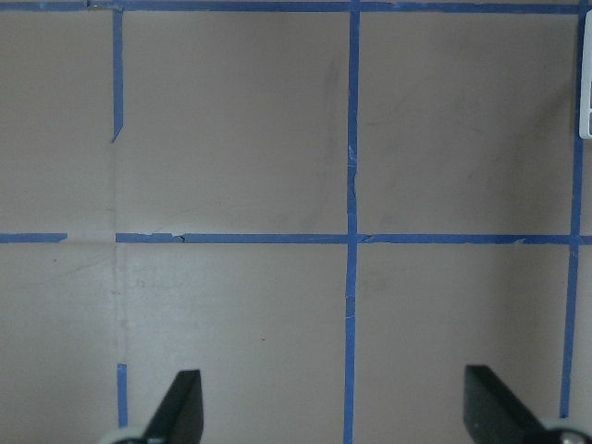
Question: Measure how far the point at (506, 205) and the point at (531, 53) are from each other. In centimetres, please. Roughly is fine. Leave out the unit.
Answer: 16

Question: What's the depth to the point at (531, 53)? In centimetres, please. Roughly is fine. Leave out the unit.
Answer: 44

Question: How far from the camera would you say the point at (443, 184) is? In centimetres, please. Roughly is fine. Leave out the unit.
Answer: 45

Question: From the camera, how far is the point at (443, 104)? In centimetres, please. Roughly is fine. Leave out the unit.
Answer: 44

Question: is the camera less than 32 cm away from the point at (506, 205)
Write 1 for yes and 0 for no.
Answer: 0

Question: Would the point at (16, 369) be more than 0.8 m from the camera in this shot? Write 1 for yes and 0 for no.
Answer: 0

